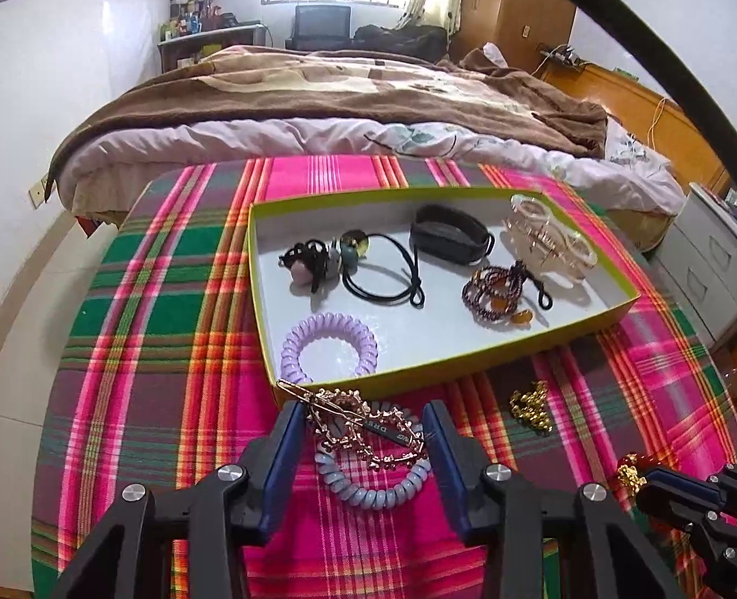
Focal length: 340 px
Depth estimate for the spot at (330, 187), please. Report lengths in cm.
31.5

Of the spot at (173, 456) and the spot at (111, 142), which sits deeper in the scene?
spot at (111, 142)

33 centimeters: is the spot at (404, 138) farther than that from the camera? (yes/no)
yes

I need to know: is the spot at (174, 171) nearer the camera than the spot at (324, 507) is? (yes/no)
no

Let me know the depth of the spot at (124, 178). Report lengths in cm.
51.4

